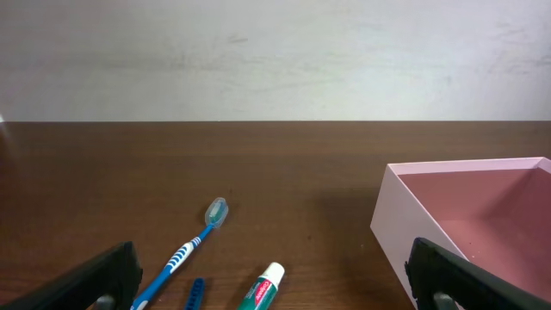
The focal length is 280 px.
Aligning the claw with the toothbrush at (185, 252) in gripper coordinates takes 4 inches left and 6 inches down.
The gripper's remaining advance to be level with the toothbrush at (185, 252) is 6 inches.
